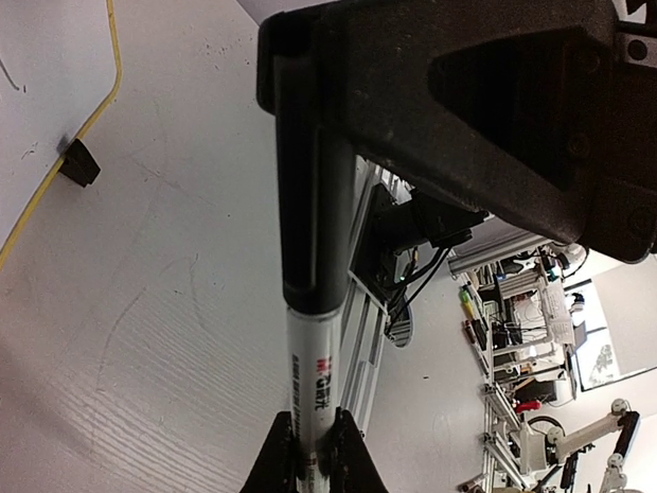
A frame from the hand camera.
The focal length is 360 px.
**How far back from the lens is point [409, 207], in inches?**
18.3 in.

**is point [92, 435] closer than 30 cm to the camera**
Yes.

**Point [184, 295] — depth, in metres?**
0.252 m.

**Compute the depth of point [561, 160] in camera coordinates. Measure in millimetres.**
70 mm.

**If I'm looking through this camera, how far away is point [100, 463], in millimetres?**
157 mm.

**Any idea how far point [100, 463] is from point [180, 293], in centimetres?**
13.5 cm.

